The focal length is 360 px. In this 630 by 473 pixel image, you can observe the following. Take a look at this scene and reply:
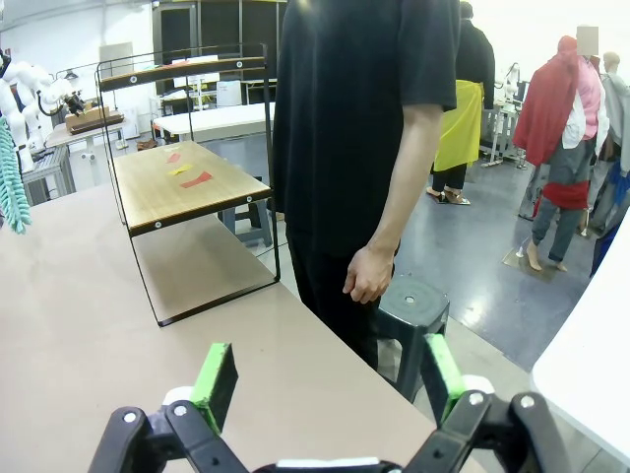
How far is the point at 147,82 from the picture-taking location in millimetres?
329

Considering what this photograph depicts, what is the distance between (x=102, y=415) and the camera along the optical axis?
336mm

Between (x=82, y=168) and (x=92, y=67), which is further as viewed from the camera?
(x=92, y=67)

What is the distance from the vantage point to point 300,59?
0.630 m

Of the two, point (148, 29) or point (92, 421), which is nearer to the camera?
point (92, 421)

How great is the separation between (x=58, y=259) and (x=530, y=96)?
93.24 inches

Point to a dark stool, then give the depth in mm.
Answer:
[410, 301], 1236 mm

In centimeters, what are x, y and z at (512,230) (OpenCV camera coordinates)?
(159.2, -12.3, 256.7)

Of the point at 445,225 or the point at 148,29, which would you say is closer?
the point at 445,225

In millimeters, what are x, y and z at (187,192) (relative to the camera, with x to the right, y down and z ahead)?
(-184, -76, 486)

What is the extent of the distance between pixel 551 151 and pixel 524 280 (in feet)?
2.683

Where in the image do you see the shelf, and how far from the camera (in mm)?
[178,177], 545 mm

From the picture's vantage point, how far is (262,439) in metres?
0.335

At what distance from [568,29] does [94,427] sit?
6.384m

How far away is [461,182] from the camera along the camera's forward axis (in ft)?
10.161

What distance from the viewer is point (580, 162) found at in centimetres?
164.0

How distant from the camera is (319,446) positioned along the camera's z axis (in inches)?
12.92

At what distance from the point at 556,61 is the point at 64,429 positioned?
2488 millimetres

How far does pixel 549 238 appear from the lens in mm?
2422
